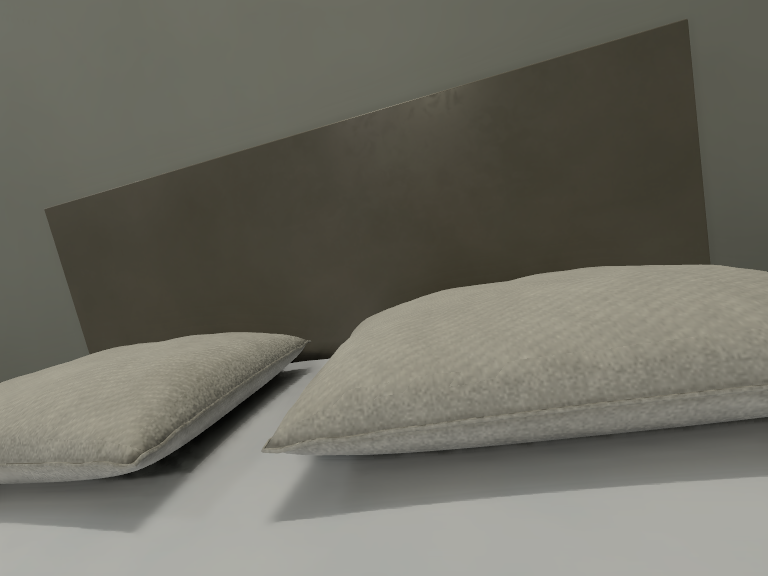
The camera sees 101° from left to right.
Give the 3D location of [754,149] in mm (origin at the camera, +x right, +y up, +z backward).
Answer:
(775, 290, -659)

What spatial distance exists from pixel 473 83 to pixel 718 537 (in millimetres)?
762

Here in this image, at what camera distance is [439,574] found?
22.2cm

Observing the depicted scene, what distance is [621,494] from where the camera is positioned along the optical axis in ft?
0.835

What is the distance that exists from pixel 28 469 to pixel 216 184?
64.0 centimetres

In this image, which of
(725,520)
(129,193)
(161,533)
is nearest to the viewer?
(725,520)

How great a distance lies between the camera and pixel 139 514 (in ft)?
1.149

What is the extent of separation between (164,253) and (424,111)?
30.12 inches

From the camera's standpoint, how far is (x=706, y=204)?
0.687m

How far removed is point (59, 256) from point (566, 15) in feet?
4.747

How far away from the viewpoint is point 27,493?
443mm

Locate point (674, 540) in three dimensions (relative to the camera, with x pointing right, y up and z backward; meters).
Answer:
(0.196, -0.170, -0.213)

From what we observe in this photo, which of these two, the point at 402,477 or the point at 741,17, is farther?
the point at 741,17

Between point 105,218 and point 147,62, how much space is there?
0.439 meters

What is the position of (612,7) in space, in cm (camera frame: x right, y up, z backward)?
(48.3, 59.2, -66.6)

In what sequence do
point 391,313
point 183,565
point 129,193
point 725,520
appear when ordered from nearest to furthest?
1. point 725,520
2. point 183,565
3. point 391,313
4. point 129,193

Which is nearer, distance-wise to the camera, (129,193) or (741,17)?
(741,17)

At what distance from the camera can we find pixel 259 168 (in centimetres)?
77.9

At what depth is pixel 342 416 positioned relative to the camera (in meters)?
0.306

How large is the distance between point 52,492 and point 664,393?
2.412ft

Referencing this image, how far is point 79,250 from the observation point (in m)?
0.902

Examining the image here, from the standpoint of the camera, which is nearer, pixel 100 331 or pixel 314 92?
pixel 314 92

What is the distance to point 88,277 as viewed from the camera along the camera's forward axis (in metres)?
0.910
